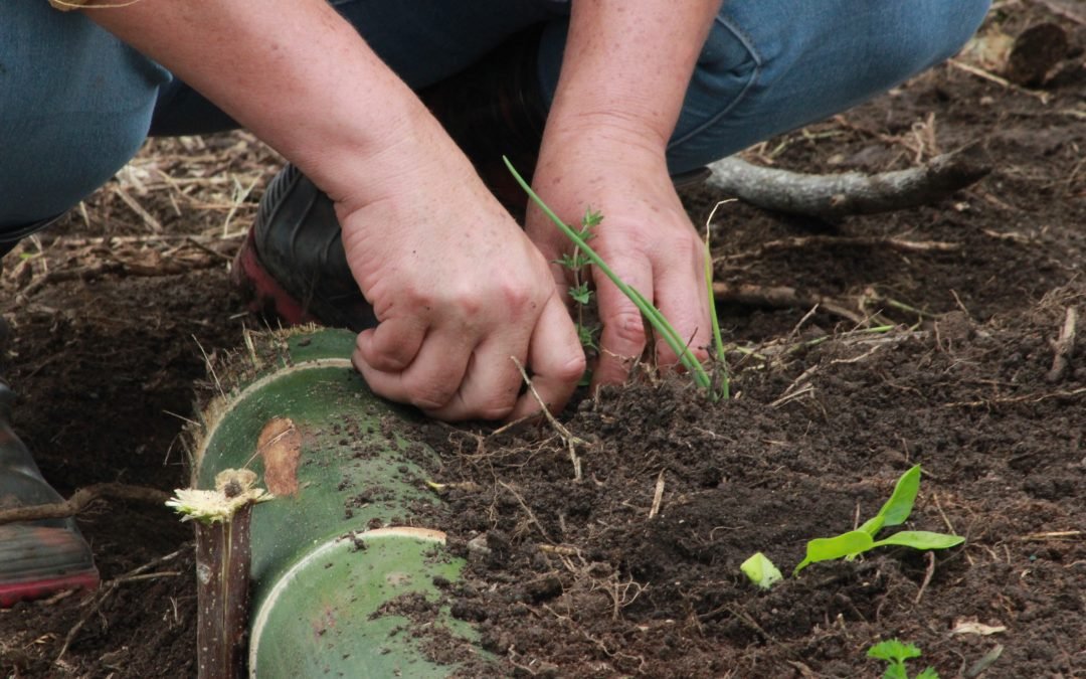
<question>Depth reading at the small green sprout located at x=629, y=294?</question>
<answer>108.6 cm</answer>
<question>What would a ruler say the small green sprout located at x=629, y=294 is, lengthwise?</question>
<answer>20.0 cm</answer>
